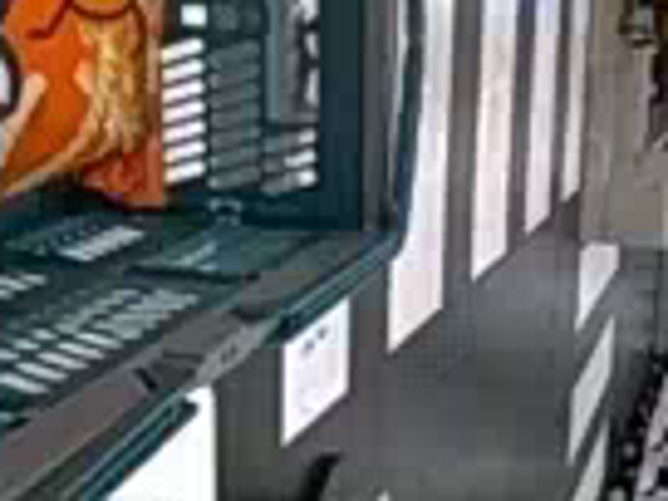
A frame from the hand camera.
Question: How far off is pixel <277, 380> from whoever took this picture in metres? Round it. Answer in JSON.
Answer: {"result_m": 2.6}

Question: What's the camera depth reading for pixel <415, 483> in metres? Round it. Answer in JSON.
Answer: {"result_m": 3.8}

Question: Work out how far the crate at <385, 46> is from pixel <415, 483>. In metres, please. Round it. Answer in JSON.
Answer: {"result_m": 3.5}

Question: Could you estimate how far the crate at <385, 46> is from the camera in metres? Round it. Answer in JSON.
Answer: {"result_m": 0.5}

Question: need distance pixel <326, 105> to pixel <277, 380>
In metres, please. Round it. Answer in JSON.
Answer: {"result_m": 2.2}

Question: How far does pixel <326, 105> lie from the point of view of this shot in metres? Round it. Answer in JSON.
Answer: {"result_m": 0.5}

